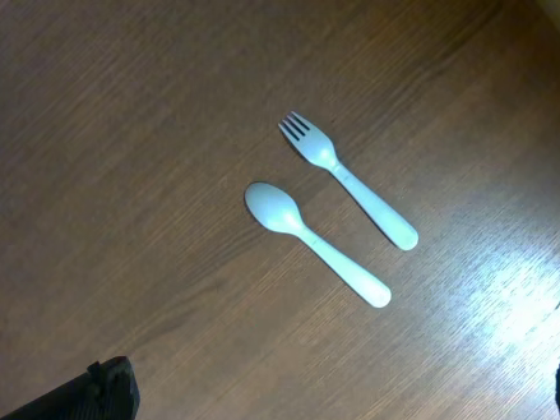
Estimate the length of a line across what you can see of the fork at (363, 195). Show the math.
Actual span ≈ 15.8 cm
Endpoints: (286, 118), (413, 245)
Span in pixels = sqrt((413 - 286)^2 + (245 - 118)^2) = 180 px
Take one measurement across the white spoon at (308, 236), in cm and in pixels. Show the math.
Actual span ≈ 16.0 cm
Endpoints: (246, 189), (390, 297)
Span in pixels = sqrt((390 - 246)^2 + (297 - 189)^2) = 180 px
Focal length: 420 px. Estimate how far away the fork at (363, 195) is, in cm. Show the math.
Distance from the camera = focal length * actual span / span in pixels = 420 * 15.8 / 180 = 36.9 cm
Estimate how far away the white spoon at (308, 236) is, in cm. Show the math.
Distance from the camera = focal length * actual span / span in pixels = 420 * 16.0 / 180 = 37.3 cm
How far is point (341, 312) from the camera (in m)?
0.378
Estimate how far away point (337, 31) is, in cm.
35.3
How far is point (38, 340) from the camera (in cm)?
35.0
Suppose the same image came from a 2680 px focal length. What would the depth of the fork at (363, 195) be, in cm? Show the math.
Distance from the camera = focal length * actual span / span in pixels = 2680 * 15.8 / 180 = 235.2 cm
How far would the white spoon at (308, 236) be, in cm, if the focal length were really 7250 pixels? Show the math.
Distance from the camera = focal length * actual span / span in pixels = 7250 * 16.0 / 180 = 644.4 cm
